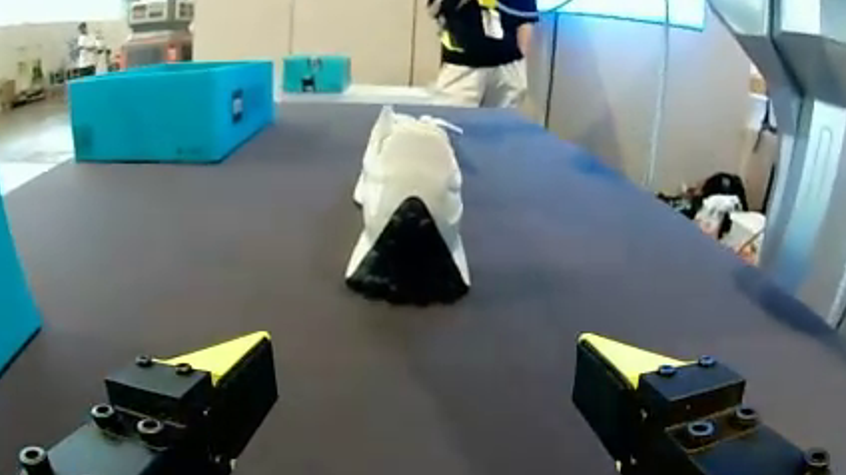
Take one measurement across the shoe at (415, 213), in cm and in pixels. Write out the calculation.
Real size ≈ 12.9 cm
Endpoints: (405, 301), (426, 117)
Size in the image = √((426 − 405)² + (301 − 117)²) = 185 px
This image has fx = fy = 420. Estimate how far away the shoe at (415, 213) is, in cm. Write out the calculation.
Distance from the camera = focal length × real size ÷ size in the image = 420 × 12.9 ÷ 185 = 29.3 cm
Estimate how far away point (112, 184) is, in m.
0.463
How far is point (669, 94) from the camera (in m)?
2.406
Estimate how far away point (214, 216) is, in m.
0.406
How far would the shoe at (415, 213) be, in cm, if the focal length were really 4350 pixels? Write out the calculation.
Distance from the camera = focal length × real size ÷ size in the image = 4350 × 12.9 ÷ 185 = 303.3 cm
